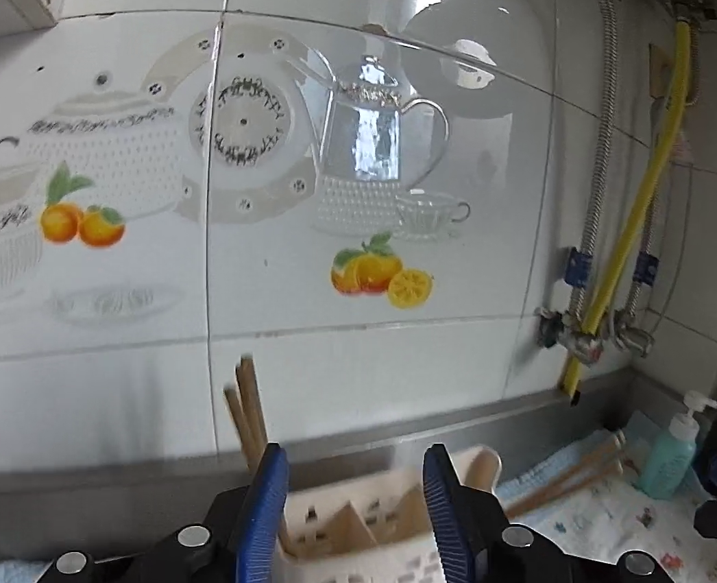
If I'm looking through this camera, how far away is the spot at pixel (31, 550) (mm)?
247

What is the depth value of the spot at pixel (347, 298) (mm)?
354

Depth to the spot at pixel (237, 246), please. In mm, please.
303

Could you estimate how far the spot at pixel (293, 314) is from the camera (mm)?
337

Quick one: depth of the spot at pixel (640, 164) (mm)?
481

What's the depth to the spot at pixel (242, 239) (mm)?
303

